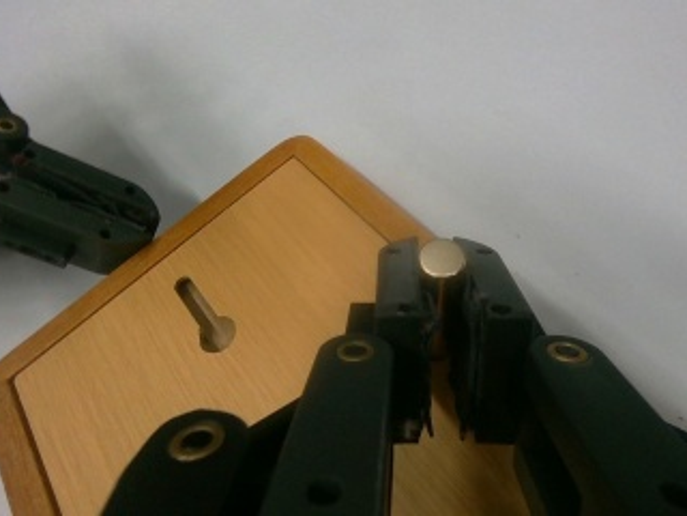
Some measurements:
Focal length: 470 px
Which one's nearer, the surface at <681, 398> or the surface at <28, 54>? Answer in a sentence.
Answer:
Between the surface at <681, 398> and the surface at <28, 54>, the lens is nearest to the surface at <681, 398>.
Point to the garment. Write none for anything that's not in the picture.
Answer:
none
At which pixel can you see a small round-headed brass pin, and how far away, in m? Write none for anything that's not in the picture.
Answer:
<443, 259>, 0.087 m
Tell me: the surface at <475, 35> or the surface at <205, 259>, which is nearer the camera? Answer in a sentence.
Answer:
When the surface at <475, 35> and the surface at <205, 259> are compared by distance to the camera, the closer is the surface at <205, 259>.
